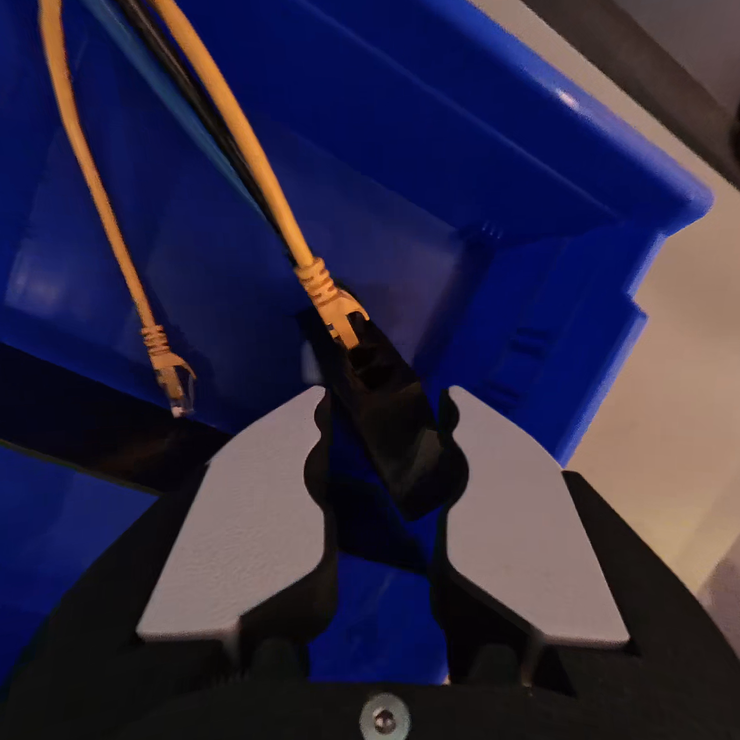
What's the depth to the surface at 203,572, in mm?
68 millimetres

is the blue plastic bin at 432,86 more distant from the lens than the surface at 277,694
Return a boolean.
True

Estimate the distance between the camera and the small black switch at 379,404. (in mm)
134 millimetres

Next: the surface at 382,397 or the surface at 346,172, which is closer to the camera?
The surface at 382,397

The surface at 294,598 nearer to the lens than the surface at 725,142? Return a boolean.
True

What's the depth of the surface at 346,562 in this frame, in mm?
213 millimetres

